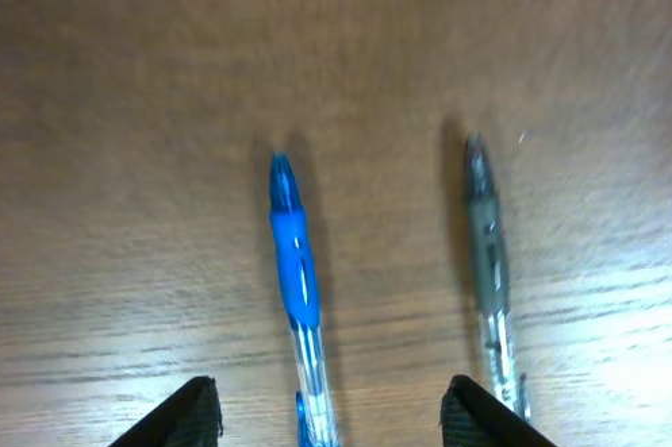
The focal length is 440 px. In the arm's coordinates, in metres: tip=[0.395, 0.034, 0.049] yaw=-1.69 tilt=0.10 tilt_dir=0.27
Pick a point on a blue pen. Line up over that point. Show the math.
Blue pen: pixel (299, 311)
Where the gripper would land: (344, 280)
Error right in the image ≈ -0.014 m
Error up in the image ≈ -0.006 m
Image right, in the arm's axes = (cos(yaw), sin(yaw)) = (cos(-1.69), sin(-1.69)) = (-0.119, -0.993)
Image up, in the arm's axes = (-sin(yaw), cos(yaw)) = (0.993, -0.119)
Move = error right × image right + error up × image up = -0.014 × (-0.119, -0.993) + (-0.006) × (0.993, -0.119) = (-0.004, 0.015) m
Goal = tip + move = (0.395, 0.034) + (-0.004, 0.015) = (0.391, 0.049) m
Distance to move = √((-0.004)² + 0.015²) = 0.016 m
Already lined up (within 0.02 m)? 0.016 < 0.02, so yes
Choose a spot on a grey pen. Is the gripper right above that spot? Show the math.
Grey pen: pixel (491, 276)
Where the gripper would land: (344, 280)
Error right in the image ≈ 0.048 m
Error up in the image ≈ 0.007 m
Image right, in the arm's axes = (cos(yaw), sin(yaw)) = (cos(-1.69), sin(-1.69)) = (-0.119, -0.993)
Image up, in the arm's axes = (-sin(yaw), cos(yaw)) = (0.993, -0.119)
Move = error right × image right + error up × image up = 0.048 × (-0.119, -0.993) + 0.007 × (0.993, -0.119) = (0.001, -0.048) m
Goal = tip + move = (0.395, 0.034) + (0.001, -0.048) = (0.396, -0.014) m
Distance to move = √(0.001² + (-0.048)²) = 0.048 m
Lined up (within 0.02 m)? 0.048 ≥ 0.02, so no
